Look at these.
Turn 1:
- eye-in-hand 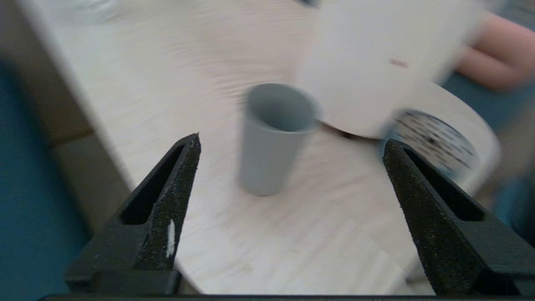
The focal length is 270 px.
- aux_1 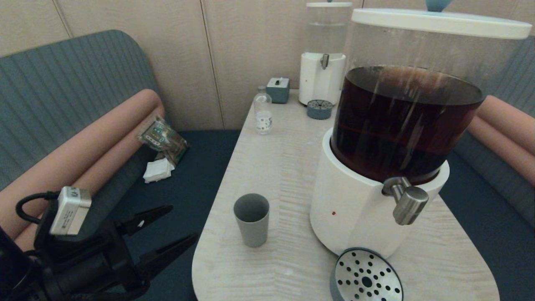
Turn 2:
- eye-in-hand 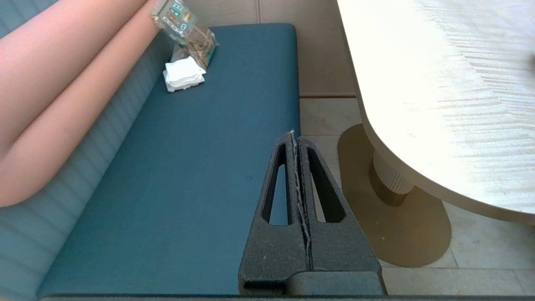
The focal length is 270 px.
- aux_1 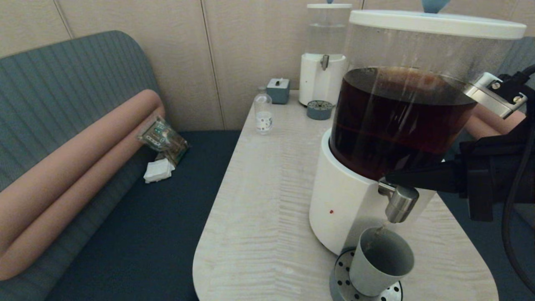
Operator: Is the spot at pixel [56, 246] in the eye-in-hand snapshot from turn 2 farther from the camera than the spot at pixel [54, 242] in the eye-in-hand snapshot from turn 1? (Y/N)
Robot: Y
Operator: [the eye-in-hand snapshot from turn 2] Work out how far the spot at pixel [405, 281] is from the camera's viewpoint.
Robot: 95.0 cm
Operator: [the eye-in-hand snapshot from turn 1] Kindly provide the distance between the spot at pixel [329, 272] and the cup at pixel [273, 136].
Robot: 15.4 cm
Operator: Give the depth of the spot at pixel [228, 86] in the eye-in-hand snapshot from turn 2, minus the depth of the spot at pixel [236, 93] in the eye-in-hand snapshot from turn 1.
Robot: 55.9 cm
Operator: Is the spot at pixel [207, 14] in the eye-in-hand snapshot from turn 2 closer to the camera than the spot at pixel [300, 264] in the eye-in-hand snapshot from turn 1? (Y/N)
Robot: N
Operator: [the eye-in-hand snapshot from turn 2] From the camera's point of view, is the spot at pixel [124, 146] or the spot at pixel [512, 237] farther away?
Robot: The spot at pixel [512, 237]
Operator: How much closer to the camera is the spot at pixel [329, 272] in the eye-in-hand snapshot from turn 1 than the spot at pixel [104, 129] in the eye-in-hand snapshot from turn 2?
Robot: 52.9 cm
